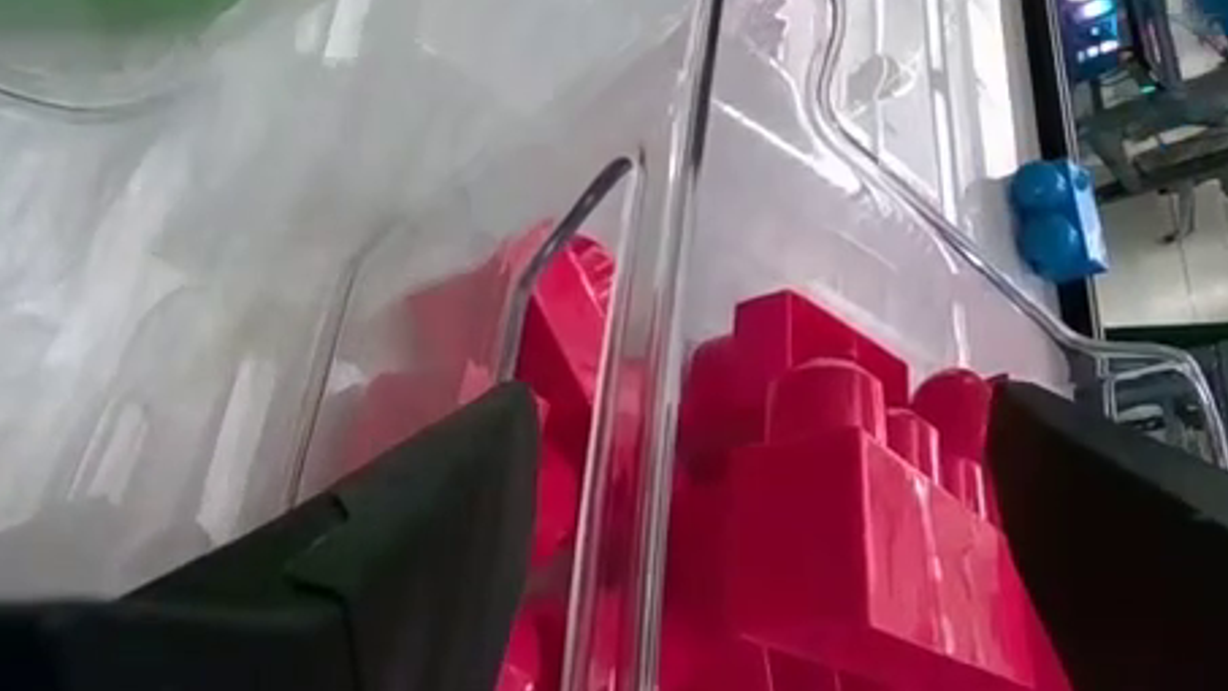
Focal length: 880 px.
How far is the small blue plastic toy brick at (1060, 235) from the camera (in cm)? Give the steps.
Real span: about 7.0 cm
Edge pixels: (1044, 162), (1070, 281)
Apparent span = sqrt((1070 - 1044)^2 + (281 - 162)^2) = 122 px
Depth = focal length * real span / apparent span = 880 * 7.0 / 122 = 50.5 cm
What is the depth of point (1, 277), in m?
0.138
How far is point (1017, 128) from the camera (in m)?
0.557
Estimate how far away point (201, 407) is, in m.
0.156
